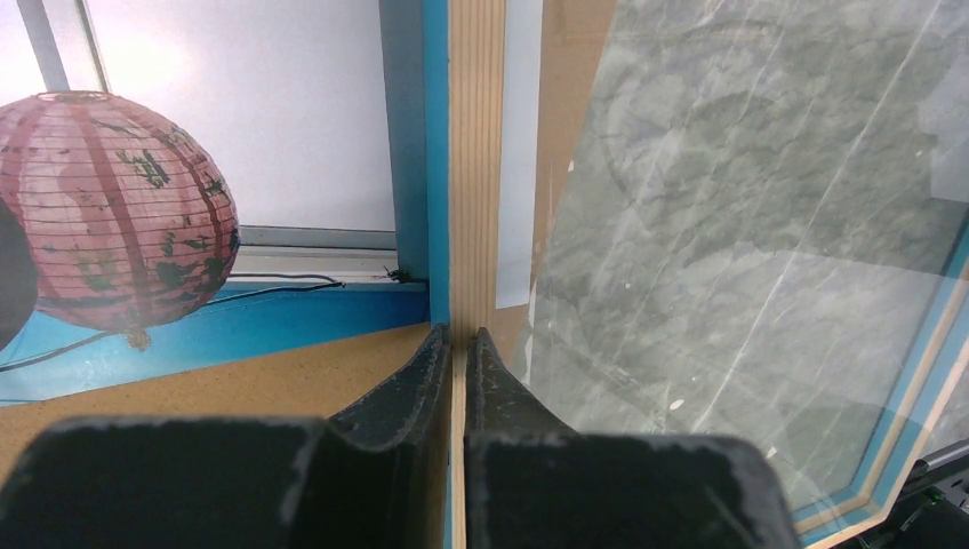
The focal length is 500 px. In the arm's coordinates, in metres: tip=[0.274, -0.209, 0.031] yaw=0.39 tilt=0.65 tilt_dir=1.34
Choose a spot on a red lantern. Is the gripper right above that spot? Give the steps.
Red lantern: pixel (107, 217)
Where the gripper would land: (441, 310)
Offset right in the picture ≈ -0.085 m
Offset up in the picture ≈ 0.040 m
Picture right, in the arm's axes = (cos(yaw), sin(yaw)) = (cos(0.39), sin(0.39)) = (0.925, 0.380)
Picture up, in the arm's axes = (-sin(yaw), cos(yaw)) = (-0.380, 0.925)
Move = offset right × picture right + offset up × picture up = -0.085 × (0.925, 0.380) + 0.040 × (-0.380, 0.925) = (-0.094, 0.005) m
Target = tip + move = (0.274, -0.209) + (-0.094, 0.005) = (0.180, -0.204) m
Length of the move = √((-0.094)² + 0.005²) = 0.094 m
Lined up (within 0.02 m)? 0.094 ≥ 0.02, so no
